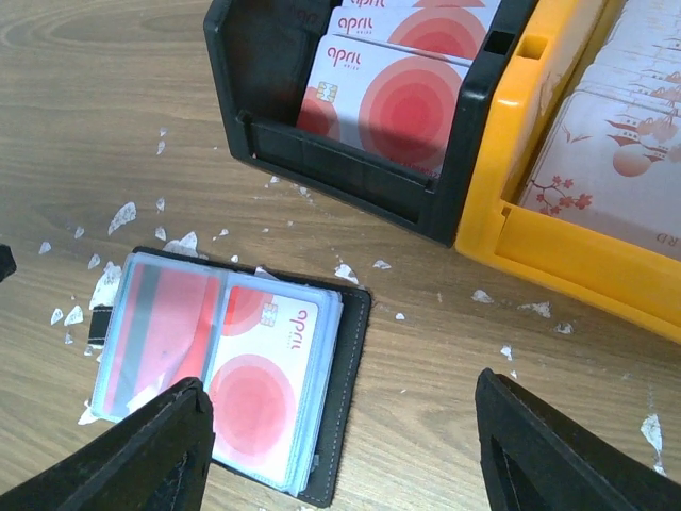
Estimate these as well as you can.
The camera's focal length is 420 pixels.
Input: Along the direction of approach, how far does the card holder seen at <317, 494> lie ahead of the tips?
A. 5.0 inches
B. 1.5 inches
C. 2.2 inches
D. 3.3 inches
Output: C. 2.2 inches
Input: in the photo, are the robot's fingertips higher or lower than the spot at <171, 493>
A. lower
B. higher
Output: B. higher
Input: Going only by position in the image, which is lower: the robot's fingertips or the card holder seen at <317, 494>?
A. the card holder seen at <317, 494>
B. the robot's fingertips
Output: A. the card holder seen at <317, 494>
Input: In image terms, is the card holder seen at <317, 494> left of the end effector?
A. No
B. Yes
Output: B. Yes
